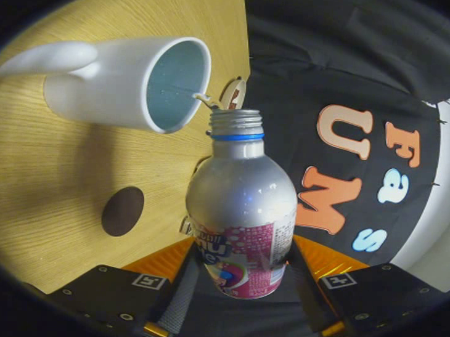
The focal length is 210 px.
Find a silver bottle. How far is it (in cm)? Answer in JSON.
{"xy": [241, 201], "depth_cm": 9.2}
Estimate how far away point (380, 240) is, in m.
0.795
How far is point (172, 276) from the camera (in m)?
0.077
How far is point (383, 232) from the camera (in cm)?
80.0
